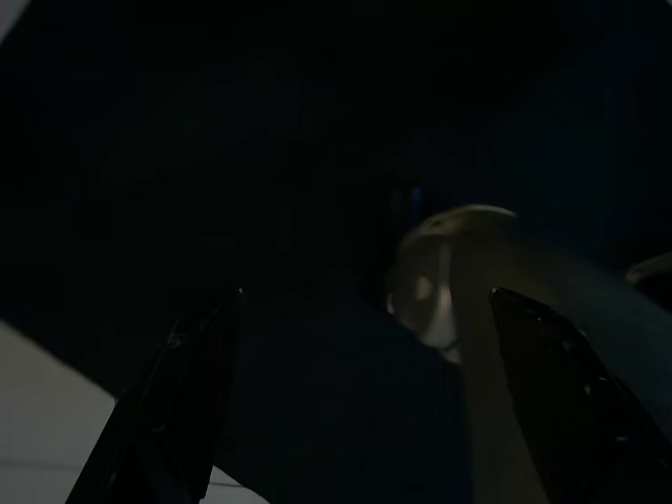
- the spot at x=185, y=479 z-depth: 7.4 cm
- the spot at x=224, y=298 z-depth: 10.3 cm
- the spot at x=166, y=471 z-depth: 6.9 cm
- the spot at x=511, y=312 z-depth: 10.3 cm
